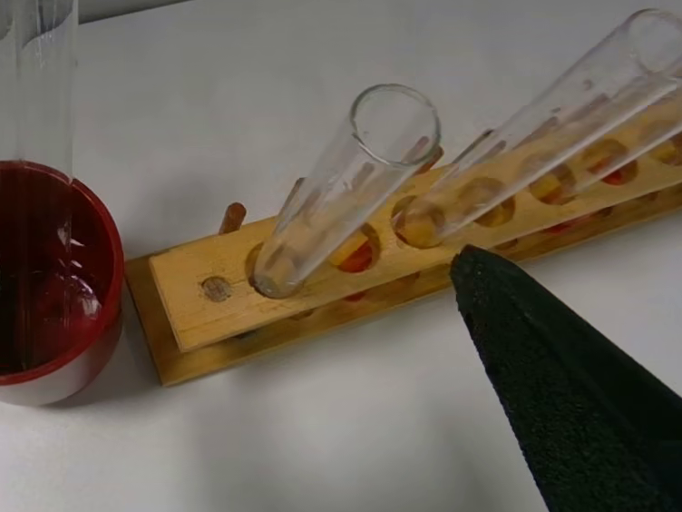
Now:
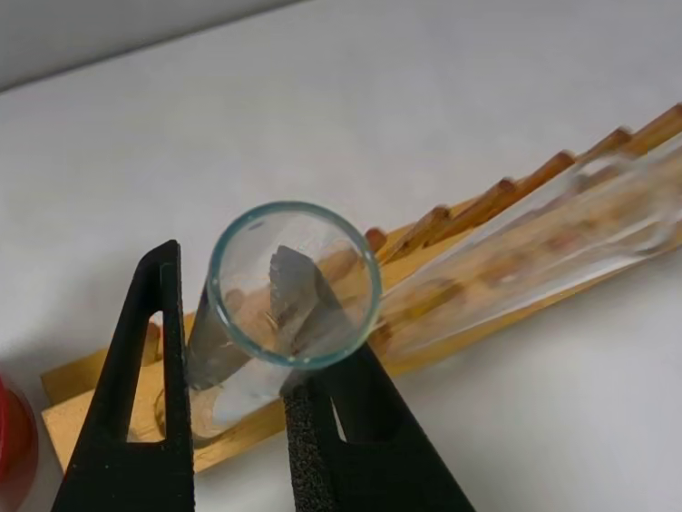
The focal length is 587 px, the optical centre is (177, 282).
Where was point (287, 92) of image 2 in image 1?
[349, 41]
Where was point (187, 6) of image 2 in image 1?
out of view
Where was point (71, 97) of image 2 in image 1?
[153, 30]
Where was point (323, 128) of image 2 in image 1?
[380, 76]
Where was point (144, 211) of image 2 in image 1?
[216, 135]
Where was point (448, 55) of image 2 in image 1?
[497, 21]
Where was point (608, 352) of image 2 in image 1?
[625, 290]
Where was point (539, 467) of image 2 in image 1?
hidden
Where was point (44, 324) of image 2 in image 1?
[124, 223]
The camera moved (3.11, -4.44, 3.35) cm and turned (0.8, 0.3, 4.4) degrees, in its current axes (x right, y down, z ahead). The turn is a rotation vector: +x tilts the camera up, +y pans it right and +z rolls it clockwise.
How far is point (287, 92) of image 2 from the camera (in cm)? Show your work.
Match in image 1: (349, 41)
Lens distortion: small
With the camera's turn undone = (349, 41) rotated by (-0.8, -0.3, -4.4) degrees = (326, 39)
Parallax in y = 39 − 92 = -53 px
Pixels from centre = 39 − 282 = -243 px
Depth = (focal length × move down − pixels from centre × move ahead) ÷ parallax = (587 × (-4.44) − (-243) × 3.35) ÷ (-53) = (-2606.28 − (-814.05)) ÷ (-53) = -1792.23 ÷ (-53) = 33.8 cm
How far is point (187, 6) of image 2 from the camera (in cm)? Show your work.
Match in image 1: out of view, so can't triangulate
Depth ≈ 32.8 cm
